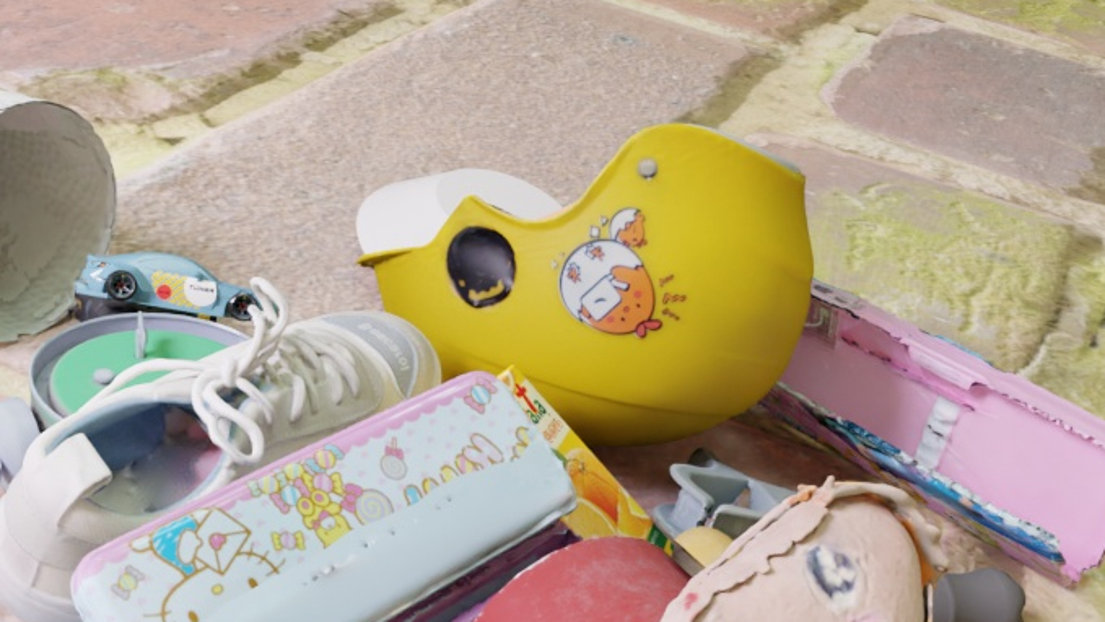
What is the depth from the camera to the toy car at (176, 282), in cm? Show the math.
Opposite edges: (74, 291), (255, 296)
Real size parallel to the image plane: about 9.3 cm
Apparent size = sqrt((255 - 74)^2 + (296 - 291)^2) = 181 px
Focal length: about 1490 px
Depth = focal length * real size / apparent size = 1490 * 9.3 / 181 = 76.6 cm
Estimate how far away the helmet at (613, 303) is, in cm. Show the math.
Opposite edges: (359, 260), (813, 260)
Real size parallel to the image plane: about 23.8 cm
Apparent size = 813 - 359 = 454 px
Depth = focal length * real size / apparent size = 1490 * 23.8 / 454 = 78.1 cm
